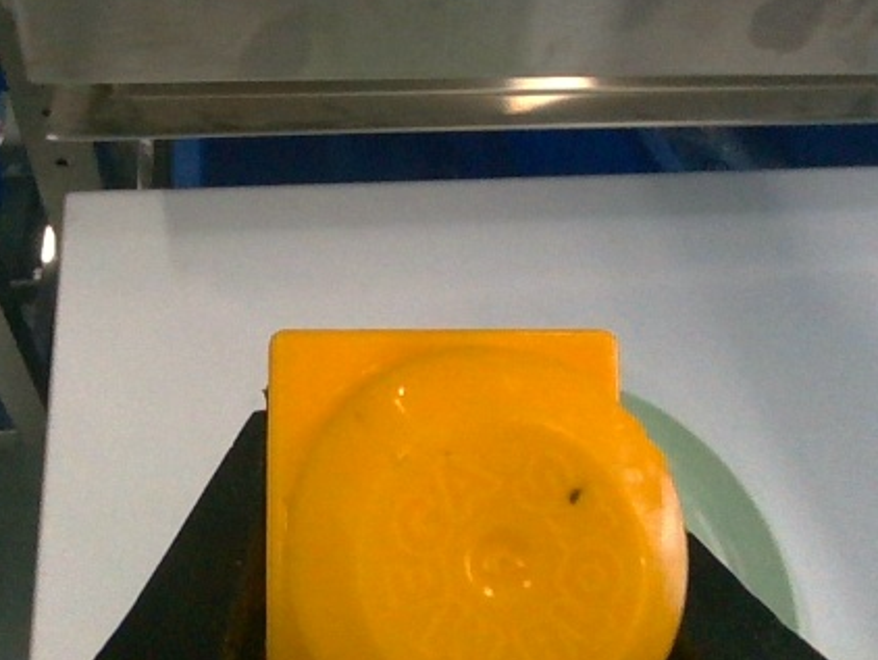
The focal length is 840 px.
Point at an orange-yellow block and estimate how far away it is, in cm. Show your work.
Pixel: (475, 552)
Edges: (269, 535), (683, 535)
Size in pixels = 683 - 269 = 414 px
Physical size ≈ 3.2 cm
Distance = focal length * physical size / size in pixels = 840 * 3.2 / 414 = 6.5 cm
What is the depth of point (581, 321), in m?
0.440
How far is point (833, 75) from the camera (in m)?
0.407
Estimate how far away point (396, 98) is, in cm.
38.6
